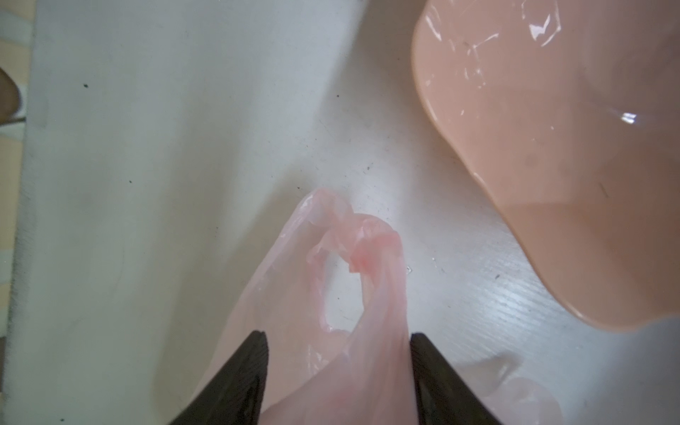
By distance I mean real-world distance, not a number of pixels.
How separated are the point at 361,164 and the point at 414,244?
6.2 centimetres

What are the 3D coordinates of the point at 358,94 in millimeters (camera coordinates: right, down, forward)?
(12, -71, 153)

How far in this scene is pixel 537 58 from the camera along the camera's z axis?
121 millimetres

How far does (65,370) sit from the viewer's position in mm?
270

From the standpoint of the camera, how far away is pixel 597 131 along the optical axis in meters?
0.12

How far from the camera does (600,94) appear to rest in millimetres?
119

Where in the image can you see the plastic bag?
(353,382)

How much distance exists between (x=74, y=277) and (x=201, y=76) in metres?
0.24

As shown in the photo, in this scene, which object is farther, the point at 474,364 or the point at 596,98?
the point at 474,364

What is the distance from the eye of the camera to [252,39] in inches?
6.53

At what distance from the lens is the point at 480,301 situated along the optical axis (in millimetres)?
155

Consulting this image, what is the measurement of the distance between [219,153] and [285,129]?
0.06 meters

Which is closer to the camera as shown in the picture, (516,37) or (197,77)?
(516,37)

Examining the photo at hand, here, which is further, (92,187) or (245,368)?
(92,187)

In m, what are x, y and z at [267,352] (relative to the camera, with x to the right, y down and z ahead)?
(-0.031, 0.056, 0.101)

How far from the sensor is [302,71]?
6.30 inches

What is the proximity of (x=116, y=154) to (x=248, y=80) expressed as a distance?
145 millimetres

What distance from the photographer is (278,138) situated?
0.561 feet
